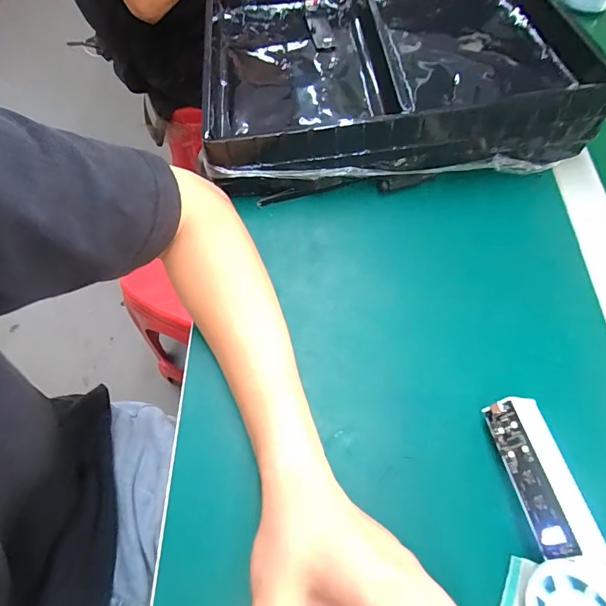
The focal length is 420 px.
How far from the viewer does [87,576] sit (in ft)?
1.332

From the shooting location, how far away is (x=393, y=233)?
418 millimetres

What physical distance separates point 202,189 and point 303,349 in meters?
0.159

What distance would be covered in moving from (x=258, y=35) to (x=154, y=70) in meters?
0.435

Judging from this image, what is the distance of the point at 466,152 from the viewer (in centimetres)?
40.0

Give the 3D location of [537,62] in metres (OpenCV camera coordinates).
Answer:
(0.243, -0.251, 0.435)

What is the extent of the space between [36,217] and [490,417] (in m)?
0.321

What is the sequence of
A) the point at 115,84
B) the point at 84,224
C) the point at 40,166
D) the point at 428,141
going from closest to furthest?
1. the point at 40,166
2. the point at 84,224
3. the point at 428,141
4. the point at 115,84

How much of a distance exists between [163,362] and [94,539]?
0.581 metres

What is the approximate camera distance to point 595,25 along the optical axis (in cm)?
56.2

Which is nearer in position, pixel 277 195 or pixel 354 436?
pixel 354 436

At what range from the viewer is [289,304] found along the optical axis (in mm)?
376

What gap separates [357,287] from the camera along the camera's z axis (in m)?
0.398

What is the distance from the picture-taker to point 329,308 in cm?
38.3

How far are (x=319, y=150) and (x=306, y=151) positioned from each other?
1.2cm

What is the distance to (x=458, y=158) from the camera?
404 millimetres

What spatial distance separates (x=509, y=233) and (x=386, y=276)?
132mm

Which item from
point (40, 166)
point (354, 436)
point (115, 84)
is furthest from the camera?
point (115, 84)

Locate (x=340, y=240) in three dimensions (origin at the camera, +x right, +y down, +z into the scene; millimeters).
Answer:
(36, -62, 410)

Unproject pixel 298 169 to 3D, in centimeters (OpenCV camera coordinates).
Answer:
(-0.4, -12.6, 38.9)

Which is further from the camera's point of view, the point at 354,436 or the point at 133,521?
the point at 133,521

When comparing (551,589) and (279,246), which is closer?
(551,589)

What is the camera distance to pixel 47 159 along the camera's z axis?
0.230 meters
